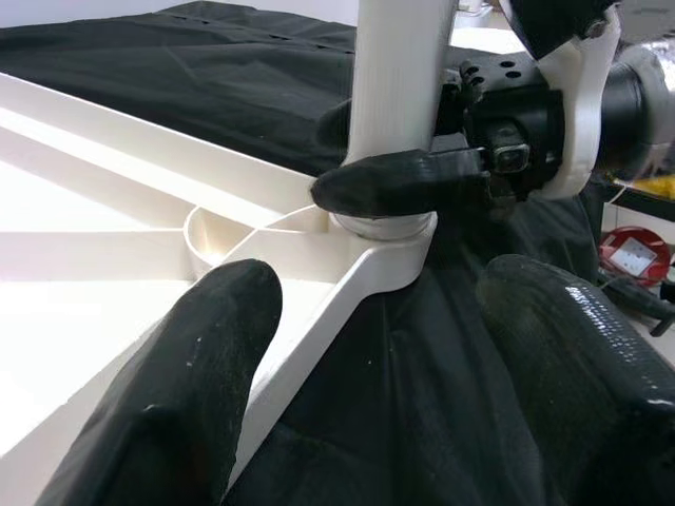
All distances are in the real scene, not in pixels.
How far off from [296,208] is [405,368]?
0.310 feet

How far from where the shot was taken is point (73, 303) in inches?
7.38

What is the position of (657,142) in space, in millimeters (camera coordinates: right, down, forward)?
(129, -45, 172)

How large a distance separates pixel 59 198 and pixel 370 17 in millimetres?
205

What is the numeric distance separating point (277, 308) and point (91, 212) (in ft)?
0.623

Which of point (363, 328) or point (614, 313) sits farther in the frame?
point (363, 328)

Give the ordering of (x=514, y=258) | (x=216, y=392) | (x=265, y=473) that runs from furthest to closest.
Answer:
(x=265, y=473), (x=514, y=258), (x=216, y=392)

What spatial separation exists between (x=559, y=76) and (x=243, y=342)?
0.152 meters

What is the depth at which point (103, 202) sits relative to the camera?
9.58 inches

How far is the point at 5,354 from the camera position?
167mm

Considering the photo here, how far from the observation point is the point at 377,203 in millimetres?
167

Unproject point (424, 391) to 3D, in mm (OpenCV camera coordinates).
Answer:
(33, 54, 167)

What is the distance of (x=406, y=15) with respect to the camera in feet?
0.495

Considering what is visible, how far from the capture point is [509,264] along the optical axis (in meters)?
0.089

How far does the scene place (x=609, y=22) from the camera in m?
0.140

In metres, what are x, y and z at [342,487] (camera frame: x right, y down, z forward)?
(0.001, 0.077, 0.139)

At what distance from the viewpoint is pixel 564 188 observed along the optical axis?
0.176 meters

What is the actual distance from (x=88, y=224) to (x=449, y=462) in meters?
0.212

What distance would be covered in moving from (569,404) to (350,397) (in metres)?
0.109

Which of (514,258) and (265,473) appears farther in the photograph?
(265,473)

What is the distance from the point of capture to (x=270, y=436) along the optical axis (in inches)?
5.90

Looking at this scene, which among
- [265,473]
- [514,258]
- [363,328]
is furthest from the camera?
[363,328]

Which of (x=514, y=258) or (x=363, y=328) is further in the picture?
(x=363, y=328)
